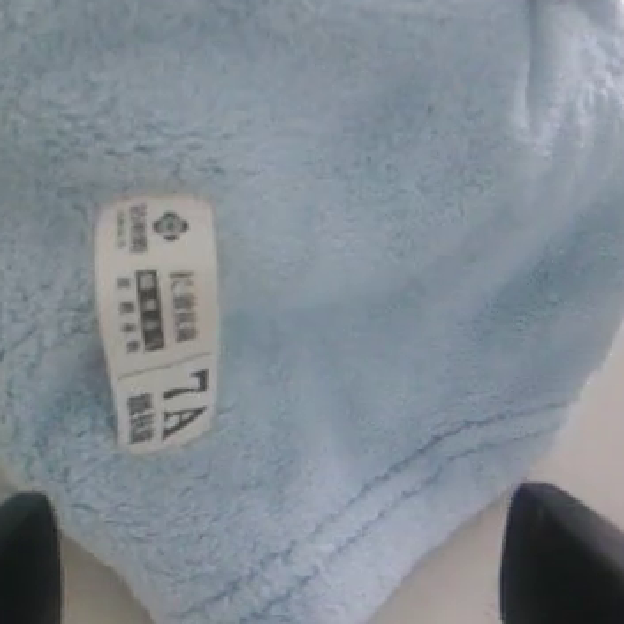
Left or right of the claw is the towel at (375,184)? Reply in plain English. In the photo, the towel at (375,184) is found to the right of the gripper.
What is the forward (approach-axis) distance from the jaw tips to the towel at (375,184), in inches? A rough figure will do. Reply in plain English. Along where the gripper points, the separation between its tips and the towel at (375,184) is 3 inches.
